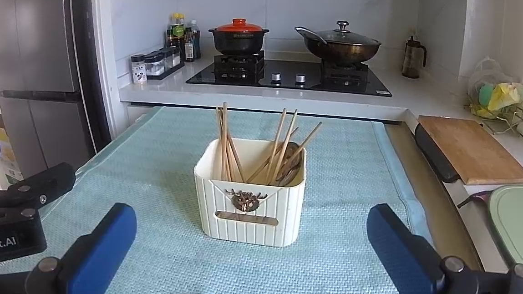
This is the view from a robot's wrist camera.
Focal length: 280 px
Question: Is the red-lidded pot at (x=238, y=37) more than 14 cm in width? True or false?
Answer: True.

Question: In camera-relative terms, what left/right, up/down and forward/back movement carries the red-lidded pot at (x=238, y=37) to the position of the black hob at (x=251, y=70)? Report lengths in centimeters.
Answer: right 5.0, down 12.7, forward 4.3

